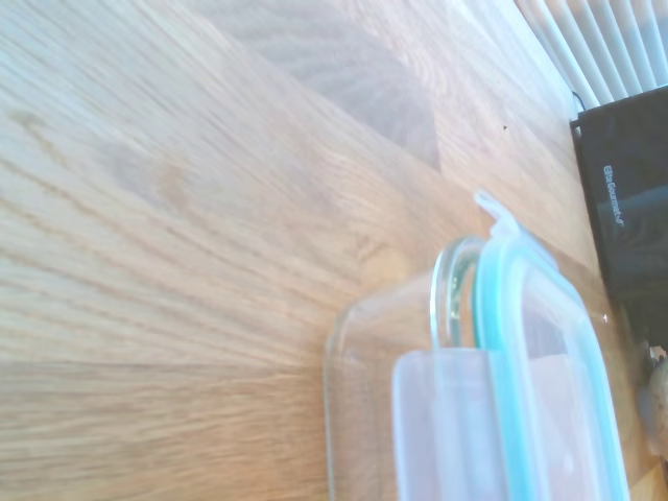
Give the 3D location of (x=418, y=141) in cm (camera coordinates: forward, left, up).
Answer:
(31.2, -3.7, 5.6)

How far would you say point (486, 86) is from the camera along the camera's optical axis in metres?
0.454

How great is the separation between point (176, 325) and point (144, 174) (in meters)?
0.037

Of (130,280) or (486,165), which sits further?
(486,165)

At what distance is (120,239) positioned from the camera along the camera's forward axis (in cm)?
14.0

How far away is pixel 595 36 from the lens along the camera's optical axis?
2.637ft

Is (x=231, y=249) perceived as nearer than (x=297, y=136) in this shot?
Yes

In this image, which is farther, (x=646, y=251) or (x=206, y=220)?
(x=646, y=251)

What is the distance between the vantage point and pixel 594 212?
710 mm

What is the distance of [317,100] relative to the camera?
232 millimetres

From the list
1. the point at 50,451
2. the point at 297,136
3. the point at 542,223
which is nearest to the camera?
the point at 50,451

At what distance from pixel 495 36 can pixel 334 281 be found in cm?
37.3

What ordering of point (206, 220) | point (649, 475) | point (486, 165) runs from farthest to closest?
point (649, 475)
point (486, 165)
point (206, 220)

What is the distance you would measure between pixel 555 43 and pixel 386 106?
1.844ft

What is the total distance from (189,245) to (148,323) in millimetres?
24

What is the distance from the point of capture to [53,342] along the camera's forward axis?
12.1 centimetres

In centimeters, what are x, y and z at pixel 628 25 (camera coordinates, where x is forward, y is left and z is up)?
(80.3, -36.4, 29.1)

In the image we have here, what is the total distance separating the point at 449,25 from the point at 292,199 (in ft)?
0.834

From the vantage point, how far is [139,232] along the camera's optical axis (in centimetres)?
14.5

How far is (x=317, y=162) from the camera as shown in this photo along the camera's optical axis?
0.222 meters

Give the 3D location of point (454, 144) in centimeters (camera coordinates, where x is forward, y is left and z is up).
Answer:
(36.1, -6.4, 6.3)

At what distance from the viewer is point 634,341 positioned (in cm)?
78.2

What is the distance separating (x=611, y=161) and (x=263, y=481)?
2.156 ft
